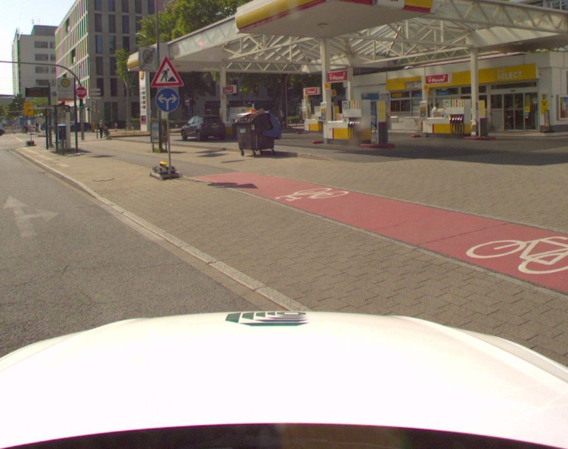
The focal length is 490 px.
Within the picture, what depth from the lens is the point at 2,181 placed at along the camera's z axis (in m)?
13.5

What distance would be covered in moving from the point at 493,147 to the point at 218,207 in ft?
47.7

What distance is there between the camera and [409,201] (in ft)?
26.6

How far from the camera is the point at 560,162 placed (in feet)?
42.6

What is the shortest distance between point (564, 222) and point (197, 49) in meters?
22.5

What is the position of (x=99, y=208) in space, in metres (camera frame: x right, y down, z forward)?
(-3.42, -0.30, 9.00)

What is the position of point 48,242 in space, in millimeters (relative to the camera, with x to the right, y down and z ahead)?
(-3128, 221, 6513)

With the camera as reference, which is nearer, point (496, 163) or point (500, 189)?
point (500, 189)

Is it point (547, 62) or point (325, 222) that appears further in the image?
point (547, 62)

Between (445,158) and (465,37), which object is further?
(465,37)

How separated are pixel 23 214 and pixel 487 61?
89.4 ft

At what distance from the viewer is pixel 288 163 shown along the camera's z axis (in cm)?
1412

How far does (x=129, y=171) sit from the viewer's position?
14062mm

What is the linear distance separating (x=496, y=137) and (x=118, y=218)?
20.4 meters

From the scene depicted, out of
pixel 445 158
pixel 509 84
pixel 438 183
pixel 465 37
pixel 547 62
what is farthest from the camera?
pixel 509 84

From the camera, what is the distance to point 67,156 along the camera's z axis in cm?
2081

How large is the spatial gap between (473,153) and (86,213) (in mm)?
12842

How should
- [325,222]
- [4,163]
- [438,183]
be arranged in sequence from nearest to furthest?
[325,222], [438,183], [4,163]

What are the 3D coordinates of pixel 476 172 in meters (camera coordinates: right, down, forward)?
(4.07, -1.14, 10.72)

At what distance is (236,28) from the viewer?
19795 mm

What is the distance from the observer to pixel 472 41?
27629 mm

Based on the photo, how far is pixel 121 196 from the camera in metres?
10.3

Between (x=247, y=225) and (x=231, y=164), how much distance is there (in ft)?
25.7
